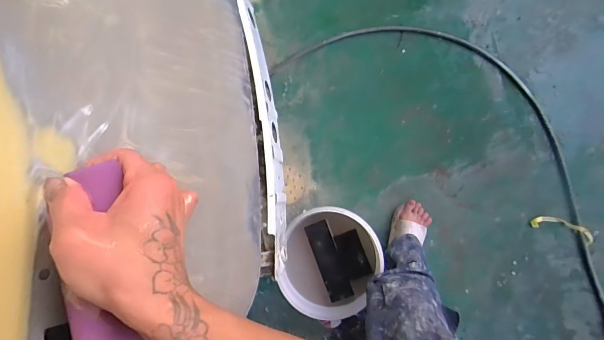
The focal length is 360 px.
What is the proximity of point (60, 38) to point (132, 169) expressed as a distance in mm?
119

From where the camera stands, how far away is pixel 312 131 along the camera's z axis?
131.3 centimetres

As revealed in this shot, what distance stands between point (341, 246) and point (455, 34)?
0.849 metres

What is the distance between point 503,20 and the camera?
1217 mm

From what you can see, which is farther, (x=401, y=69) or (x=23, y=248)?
(x=401, y=69)

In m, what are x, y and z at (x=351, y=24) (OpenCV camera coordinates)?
(0.184, -0.537, 1.308)

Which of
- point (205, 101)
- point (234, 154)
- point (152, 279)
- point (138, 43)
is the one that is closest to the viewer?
point (152, 279)

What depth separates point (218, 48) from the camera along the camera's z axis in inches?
16.06

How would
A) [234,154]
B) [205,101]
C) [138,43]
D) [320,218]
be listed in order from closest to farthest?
[138,43] → [205,101] → [234,154] → [320,218]

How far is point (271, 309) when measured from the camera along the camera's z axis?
1.298 m

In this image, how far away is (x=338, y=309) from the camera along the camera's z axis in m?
1.013

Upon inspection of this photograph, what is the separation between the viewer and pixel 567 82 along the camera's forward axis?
1156mm

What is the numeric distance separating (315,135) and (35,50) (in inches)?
42.76

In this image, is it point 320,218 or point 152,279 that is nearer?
point 152,279

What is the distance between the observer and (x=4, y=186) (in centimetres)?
22.3

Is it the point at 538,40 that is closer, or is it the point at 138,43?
the point at 138,43

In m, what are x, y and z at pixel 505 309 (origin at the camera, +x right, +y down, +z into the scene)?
(0.668, 0.455, 1.157)

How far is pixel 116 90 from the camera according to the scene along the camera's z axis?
30.4 centimetres

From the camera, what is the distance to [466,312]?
1.197 meters

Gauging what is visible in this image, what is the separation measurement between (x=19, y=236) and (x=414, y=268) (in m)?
0.848

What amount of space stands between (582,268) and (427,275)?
0.617m

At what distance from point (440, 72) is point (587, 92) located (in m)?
0.472

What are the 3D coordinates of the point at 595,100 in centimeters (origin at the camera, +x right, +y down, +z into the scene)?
(95.7, -22.6, 113.2)
